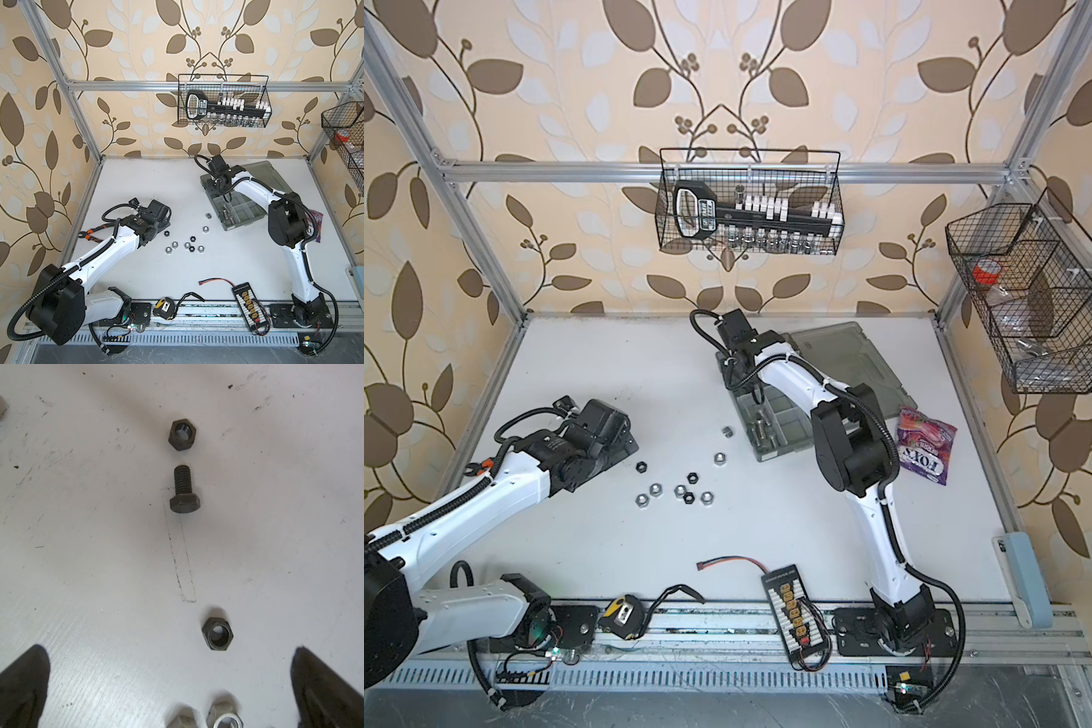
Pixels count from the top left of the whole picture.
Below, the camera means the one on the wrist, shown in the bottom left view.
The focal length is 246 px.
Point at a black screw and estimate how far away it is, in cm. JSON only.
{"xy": [184, 494], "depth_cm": 18.7}
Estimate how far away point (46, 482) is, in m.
0.19
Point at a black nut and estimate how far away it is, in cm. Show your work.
Location: (217, 633)
Opposite edges: (202, 633), (232, 633)
Size in the image = 232 − 202 = 30 px
Physical size ≈ 2.4 cm
Distance from the camera = focal length × physical size / size in the image = 246 × 2.4 / 30 = 19.7 cm
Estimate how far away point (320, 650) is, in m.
0.21
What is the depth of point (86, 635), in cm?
18.2
